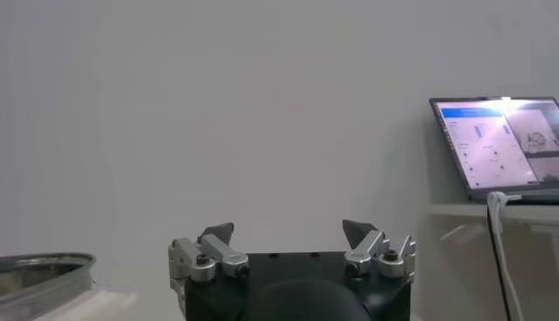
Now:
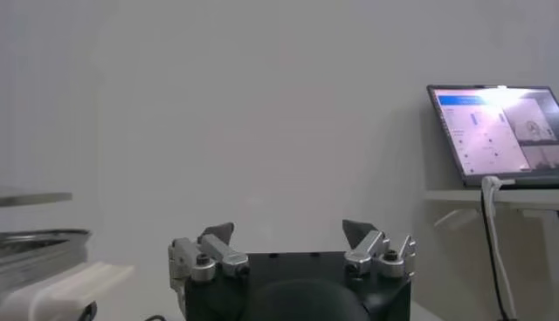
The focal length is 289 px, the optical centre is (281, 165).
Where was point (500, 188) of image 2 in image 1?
[507, 204]
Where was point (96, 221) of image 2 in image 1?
[101, 239]
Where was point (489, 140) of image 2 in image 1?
[494, 152]
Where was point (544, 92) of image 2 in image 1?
[549, 102]
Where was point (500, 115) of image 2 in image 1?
[505, 127]
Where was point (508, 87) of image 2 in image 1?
[512, 98]
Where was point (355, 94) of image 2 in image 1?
[357, 108]
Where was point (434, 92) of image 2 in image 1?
[437, 104]
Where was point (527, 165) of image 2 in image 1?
[534, 177]
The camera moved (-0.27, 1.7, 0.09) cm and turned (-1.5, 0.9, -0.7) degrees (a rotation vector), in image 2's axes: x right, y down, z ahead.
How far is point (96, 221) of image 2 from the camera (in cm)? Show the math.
Same point in image 1: (101, 239)
Lens distortion: small
With the camera's turn undone = (101, 239) rotated by (1.5, -0.9, 0.7) degrees = (95, 229)
Parallax in y = 229 - 221 = 8 px, too small to triangulate
Depth: about 57.3 cm
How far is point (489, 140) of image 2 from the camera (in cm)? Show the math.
Same point in image 1: (494, 152)
Lens distortion: small
With the camera's turn undone = (494, 152) rotated by (1.5, -0.9, 0.7) degrees = (488, 147)
Parallax in y = 147 - 140 = 7 px, too small to triangulate
Depth: about 65.4 cm
